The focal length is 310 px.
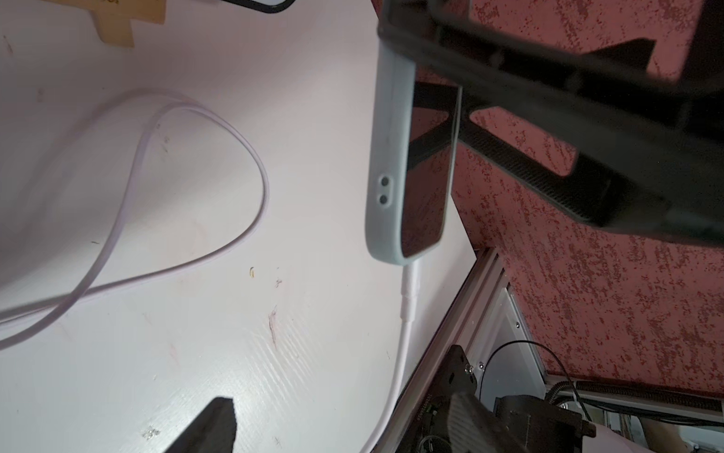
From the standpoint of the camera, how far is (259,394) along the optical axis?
239 mm

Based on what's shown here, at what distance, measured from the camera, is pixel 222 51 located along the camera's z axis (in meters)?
0.265

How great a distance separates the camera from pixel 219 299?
23.0cm

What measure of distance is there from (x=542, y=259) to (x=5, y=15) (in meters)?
0.649

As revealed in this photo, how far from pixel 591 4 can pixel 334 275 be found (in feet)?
1.326

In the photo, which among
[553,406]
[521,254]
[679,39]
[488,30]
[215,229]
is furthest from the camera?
[521,254]

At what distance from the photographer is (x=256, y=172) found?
26.9 centimetres

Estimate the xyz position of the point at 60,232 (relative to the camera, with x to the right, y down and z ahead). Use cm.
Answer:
(-17.5, 0.3, 17.2)

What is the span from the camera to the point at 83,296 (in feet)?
0.571

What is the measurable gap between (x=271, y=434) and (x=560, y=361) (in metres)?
0.589

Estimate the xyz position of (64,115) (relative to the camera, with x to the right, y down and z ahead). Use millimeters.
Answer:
(-182, -63, 182)

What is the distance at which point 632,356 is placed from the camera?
1.759 feet

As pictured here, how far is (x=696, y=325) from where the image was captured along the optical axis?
18.34 inches

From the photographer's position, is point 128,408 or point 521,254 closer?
point 128,408

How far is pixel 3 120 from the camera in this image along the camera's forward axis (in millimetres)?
163

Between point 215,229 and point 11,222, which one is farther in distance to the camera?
point 215,229

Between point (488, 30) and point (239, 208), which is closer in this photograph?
point (488, 30)

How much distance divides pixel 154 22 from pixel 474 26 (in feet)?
0.674

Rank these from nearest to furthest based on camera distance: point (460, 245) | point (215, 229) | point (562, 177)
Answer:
point (562, 177) < point (215, 229) < point (460, 245)

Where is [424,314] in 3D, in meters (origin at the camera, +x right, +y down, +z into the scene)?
(0.078, 0.105, 0.405)

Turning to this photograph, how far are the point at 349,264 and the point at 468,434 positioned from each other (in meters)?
0.246

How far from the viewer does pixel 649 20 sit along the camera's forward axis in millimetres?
357

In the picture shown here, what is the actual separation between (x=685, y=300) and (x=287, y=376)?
0.544 meters
